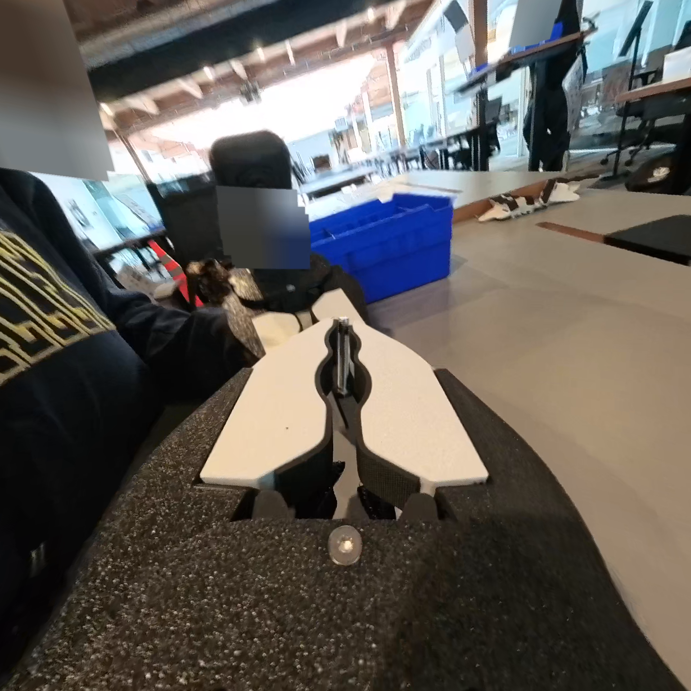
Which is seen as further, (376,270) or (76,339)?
(376,270)

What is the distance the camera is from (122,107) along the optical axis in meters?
4.735

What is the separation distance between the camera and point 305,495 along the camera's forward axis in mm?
73

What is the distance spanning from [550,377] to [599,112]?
19.834 feet

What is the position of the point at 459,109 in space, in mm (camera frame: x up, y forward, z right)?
(3530, 4345, 1713)

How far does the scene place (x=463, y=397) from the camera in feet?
0.276

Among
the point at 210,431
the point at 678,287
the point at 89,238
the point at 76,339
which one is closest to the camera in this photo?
the point at 210,431

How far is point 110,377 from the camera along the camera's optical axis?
0.246m

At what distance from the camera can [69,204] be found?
14.129 ft

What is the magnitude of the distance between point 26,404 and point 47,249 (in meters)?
0.152

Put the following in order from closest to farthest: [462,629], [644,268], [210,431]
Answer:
[462,629] < [210,431] < [644,268]

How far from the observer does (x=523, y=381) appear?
0.729 feet

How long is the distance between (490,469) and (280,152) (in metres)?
0.180

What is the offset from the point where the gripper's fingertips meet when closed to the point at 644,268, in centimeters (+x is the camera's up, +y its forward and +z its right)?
(7.0, 15.8, 31.1)

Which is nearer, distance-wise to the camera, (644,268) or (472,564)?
(472,564)

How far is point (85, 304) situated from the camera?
24.7cm

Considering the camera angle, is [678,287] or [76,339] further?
[678,287]

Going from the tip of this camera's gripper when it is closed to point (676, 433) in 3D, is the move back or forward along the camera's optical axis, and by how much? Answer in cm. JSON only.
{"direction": "forward", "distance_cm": 2.0}

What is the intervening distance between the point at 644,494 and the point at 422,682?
179mm

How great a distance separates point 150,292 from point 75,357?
140.84 inches

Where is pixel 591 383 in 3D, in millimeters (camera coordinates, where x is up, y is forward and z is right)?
(-27, 204, 173)

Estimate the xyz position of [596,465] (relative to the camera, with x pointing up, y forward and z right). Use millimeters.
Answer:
(-66, 160, 139)

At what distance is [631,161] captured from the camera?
10.035ft

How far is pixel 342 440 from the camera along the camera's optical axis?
22.3 centimetres

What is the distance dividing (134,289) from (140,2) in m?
3.266

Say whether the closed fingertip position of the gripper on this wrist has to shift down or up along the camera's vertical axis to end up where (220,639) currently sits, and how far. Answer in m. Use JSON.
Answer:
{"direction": "down", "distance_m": 0.049}

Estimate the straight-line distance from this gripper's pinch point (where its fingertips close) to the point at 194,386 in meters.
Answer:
0.249
